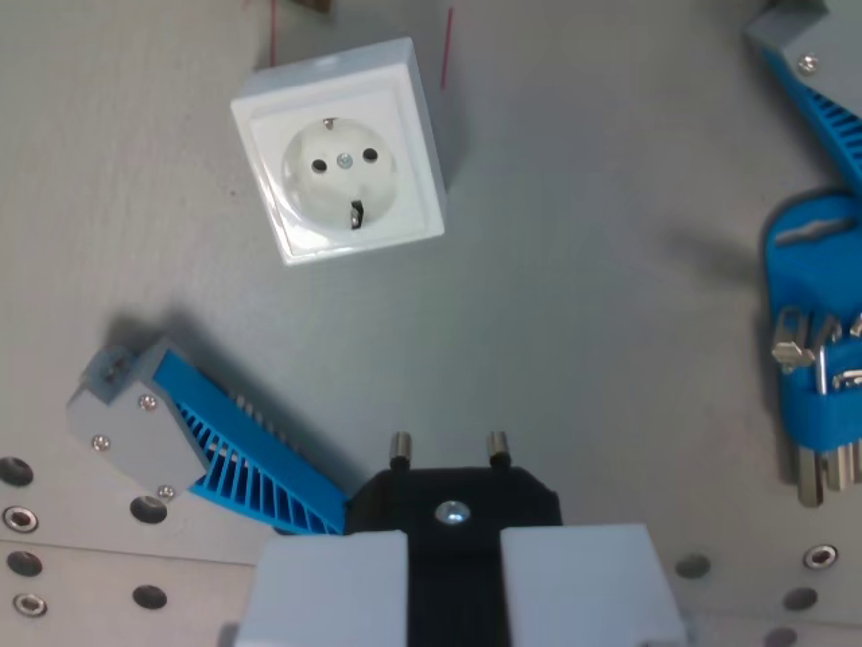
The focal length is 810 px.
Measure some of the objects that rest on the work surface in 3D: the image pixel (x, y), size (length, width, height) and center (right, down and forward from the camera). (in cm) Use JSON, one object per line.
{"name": "white power socket", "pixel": [340, 148], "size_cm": [6.2, 6.1, 5.2], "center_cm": [-3.0, -6.5, 29.9]}
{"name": "blue hex key holder", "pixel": [160, 422], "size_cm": [12.6, 4.3, 4.2], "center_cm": [-9.7, 5.6, 36.7]}

